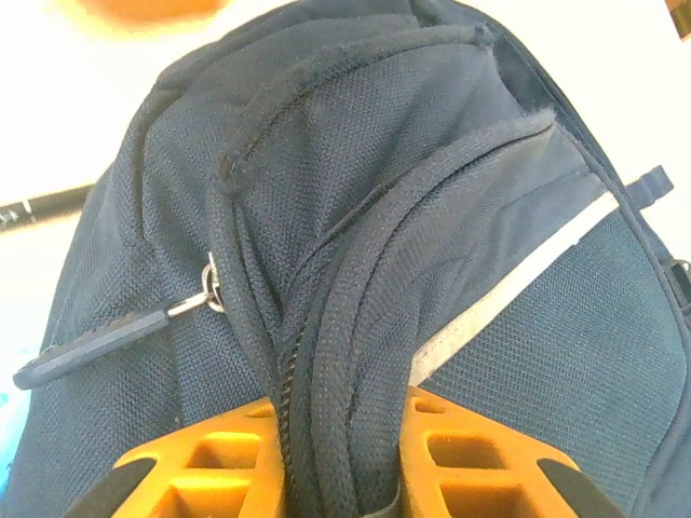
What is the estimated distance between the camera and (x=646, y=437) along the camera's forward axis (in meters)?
0.179

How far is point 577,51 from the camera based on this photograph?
0.391 metres

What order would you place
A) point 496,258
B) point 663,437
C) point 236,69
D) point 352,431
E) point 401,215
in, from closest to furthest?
1. point 352,431
2. point 401,215
3. point 236,69
4. point 496,258
5. point 663,437

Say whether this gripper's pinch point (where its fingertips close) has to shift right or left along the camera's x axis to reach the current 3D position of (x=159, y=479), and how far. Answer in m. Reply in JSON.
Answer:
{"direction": "left", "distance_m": 0.026}

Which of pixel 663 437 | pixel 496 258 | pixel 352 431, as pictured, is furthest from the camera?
pixel 663 437

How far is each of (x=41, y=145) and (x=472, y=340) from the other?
0.203 m

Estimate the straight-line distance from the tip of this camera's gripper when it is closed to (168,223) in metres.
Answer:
0.058

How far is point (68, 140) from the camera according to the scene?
0.647 ft

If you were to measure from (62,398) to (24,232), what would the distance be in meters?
0.117

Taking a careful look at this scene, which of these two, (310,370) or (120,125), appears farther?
(120,125)

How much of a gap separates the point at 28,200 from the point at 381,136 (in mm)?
164

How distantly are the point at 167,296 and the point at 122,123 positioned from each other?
0.508ft

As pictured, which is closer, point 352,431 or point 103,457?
point 352,431

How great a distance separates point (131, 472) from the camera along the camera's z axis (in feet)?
0.198

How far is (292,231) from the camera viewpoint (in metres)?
0.093

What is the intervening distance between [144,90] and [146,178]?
5.88 inches

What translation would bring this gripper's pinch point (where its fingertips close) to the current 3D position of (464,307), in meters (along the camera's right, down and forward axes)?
(0.036, -0.019, 0.035)

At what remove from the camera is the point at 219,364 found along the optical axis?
9.4 cm

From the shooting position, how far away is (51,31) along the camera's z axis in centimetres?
21.0

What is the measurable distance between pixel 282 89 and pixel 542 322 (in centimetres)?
11.7

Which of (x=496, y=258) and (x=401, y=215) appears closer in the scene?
(x=401, y=215)

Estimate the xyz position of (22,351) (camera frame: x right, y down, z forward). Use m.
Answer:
(-0.126, 0.037, 0.165)

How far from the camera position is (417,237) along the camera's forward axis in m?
0.089

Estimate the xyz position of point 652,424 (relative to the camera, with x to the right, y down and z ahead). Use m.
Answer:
(0.134, 0.073, 0.182)

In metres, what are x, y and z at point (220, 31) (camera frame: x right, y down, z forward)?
(-0.071, -0.131, 0.246)

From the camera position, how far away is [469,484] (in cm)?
5.9

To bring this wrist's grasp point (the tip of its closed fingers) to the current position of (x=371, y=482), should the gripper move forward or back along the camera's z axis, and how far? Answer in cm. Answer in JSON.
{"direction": "back", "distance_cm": 3.0}
